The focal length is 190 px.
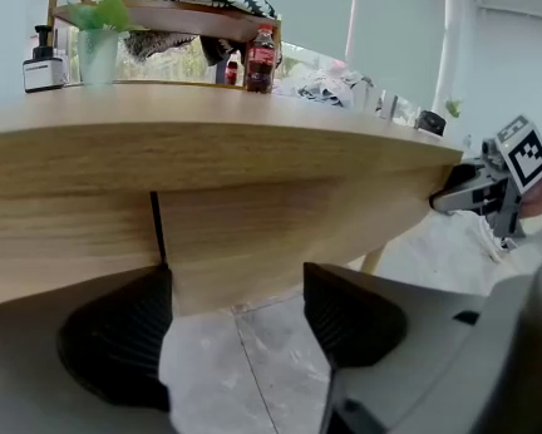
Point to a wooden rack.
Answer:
(177, 19)

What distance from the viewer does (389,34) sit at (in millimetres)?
1018

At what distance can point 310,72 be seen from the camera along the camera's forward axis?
3.735 feet

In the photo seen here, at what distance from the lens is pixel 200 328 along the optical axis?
43.3 cm

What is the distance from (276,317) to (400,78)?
209.3 cm

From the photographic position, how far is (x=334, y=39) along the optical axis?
2.947 feet

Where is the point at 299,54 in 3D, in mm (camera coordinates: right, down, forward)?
(207, -952, 883)

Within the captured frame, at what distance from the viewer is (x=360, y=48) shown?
3.291 feet

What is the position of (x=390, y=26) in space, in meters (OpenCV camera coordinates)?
(1.087, -1.468, 0.978)

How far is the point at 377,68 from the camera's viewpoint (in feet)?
3.803

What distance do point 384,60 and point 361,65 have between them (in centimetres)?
30.7

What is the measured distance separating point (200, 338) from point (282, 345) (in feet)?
0.644

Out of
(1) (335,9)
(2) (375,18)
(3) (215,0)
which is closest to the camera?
(3) (215,0)

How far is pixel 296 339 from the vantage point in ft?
1.524

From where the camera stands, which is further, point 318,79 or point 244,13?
point 318,79

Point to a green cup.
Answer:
[97,57]

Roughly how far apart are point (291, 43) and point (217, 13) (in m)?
0.751

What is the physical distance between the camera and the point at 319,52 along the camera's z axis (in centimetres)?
91.8

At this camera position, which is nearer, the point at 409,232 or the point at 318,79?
the point at 409,232
